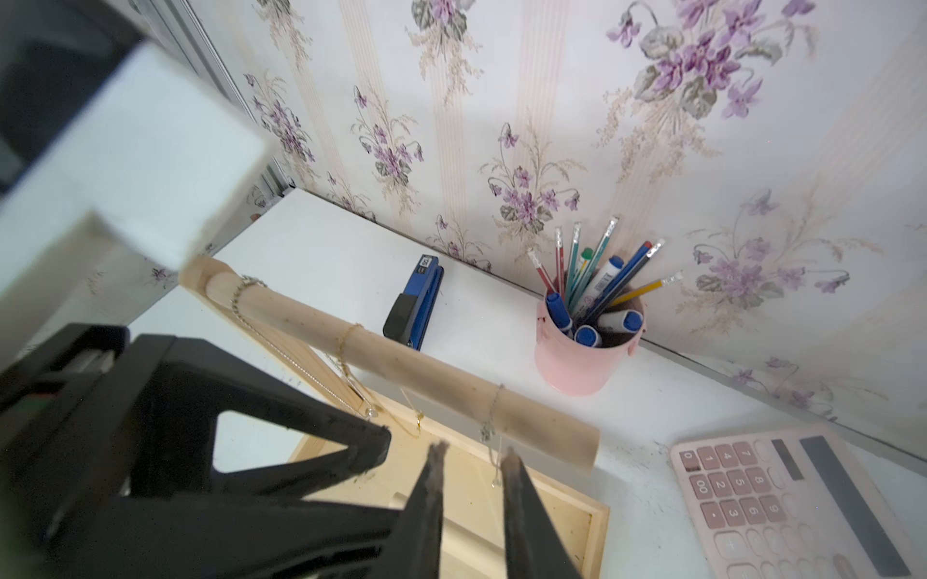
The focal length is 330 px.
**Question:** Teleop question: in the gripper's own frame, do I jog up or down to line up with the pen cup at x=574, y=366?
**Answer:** Move down.

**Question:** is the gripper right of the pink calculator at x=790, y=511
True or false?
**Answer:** False.

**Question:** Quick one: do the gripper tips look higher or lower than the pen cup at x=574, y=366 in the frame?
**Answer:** The gripper tips are lower in the frame.

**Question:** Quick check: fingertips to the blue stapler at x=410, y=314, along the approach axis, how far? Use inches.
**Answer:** Approximately 10.9 in.

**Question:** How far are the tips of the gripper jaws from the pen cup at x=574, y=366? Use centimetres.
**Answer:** It measures 25.7 cm.

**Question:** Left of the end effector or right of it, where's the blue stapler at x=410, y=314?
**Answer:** Left, judging by the image.

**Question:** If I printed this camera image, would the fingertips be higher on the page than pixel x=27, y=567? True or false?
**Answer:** True.

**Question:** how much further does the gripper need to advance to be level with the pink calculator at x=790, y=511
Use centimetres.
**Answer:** Roughly 11.6 cm.

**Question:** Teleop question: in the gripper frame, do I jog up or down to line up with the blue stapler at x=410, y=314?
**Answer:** It's down.

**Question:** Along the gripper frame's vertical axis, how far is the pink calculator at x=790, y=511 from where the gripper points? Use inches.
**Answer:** Move the gripper 8.3 in down.

